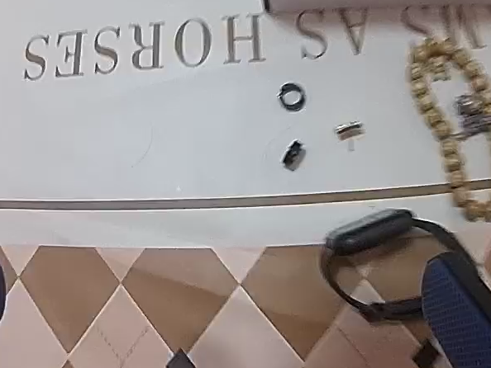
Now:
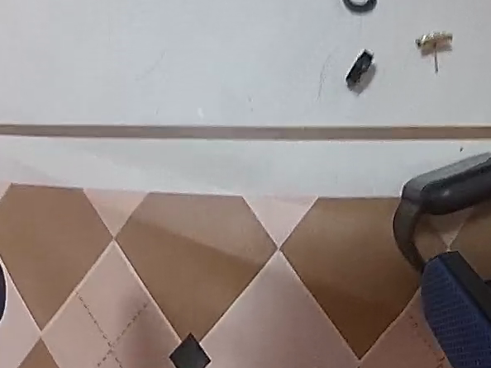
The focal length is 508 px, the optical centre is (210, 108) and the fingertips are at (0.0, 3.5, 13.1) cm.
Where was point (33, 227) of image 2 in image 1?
[58, 277]
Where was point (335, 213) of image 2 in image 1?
[279, 257]
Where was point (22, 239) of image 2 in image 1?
[50, 287]
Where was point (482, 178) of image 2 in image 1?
[377, 229]
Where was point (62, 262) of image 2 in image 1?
[82, 302]
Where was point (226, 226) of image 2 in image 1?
[201, 270]
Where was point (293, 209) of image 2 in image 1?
[249, 256]
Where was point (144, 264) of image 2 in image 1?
[143, 300]
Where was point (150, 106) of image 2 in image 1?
[141, 185]
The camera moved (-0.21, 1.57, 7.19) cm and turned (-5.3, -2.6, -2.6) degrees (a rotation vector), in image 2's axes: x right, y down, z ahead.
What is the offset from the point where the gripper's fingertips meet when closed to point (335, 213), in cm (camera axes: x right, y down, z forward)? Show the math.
Match in image 1: (279, 257)
Lens distortion: small
With the camera's turn undone = (279, 257) rotated by (5.3, 2.6, 2.6) degrees = (295, 211)
Parallax in x = 295 - 335 = -40 px
Pixels from centre = 295 - 210 = 85 px
Depth = (focal length * move right - pixels from centre * move ahead) / parallax = (508 * (-0.21) - 85 * 7.19) / (-40) = (-106.68 - 611.15) / (-40) = -717.83 / (-40) = 17.9 cm
Right of the camera ≈ 4.6 cm
Down from the camera ≈ 3.9 cm
From the fingertips = (right, down, depth) - fingertips = (4.6, 3.9, 17.9) - (0.0, 3.5, 13.1) = (4.6, 0.4, 4.8) cm
Between the fingers? no
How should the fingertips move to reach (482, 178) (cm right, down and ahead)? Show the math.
Match in image 1: (377, 229)
Lens distortion: too large to triangulate
Estimated depth ≈ 13.9 cm
Right of the camera ≈ 8.3 cm
Down from the camera ≈ 2.2 cm
From the fingertips = (right, down, depth) - fingertips = (8.3, 2.2, 13.9) - (0.0, 3.5, 13.1) = (8.3, -1.3, 0.8) cm
Between the fingers? no
